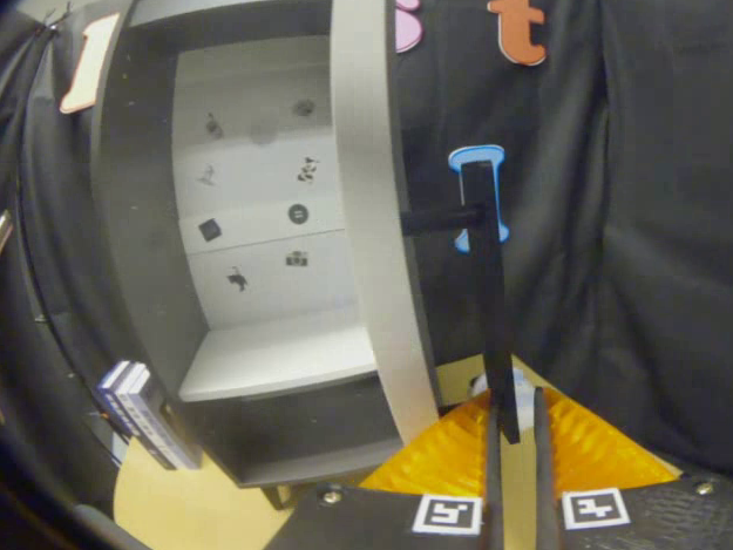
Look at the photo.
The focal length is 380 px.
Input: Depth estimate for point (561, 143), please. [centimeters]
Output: 94.7 centimeters.
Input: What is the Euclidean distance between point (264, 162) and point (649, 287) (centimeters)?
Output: 108.6 centimeters.
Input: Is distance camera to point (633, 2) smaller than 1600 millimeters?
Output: Yes.
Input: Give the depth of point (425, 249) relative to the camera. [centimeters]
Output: 98.5 centimeters.
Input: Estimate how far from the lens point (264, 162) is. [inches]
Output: 27.2 inches.
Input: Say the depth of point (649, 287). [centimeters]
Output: 90.7 centimeters.
